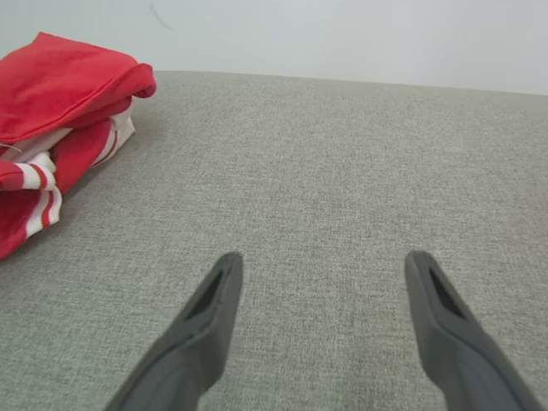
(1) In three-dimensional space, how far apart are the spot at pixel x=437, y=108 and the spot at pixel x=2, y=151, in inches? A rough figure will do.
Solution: About 12 in.
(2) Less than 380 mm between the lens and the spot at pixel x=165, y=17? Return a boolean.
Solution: false
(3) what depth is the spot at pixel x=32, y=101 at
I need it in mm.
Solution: 232 mm or so.
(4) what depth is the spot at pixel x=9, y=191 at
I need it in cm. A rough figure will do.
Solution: 21 cm or so.
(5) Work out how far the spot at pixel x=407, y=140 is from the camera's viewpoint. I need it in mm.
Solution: Roughly 284 mm from the viewpoint.
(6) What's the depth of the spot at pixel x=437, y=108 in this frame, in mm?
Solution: 335 mm from the camera.
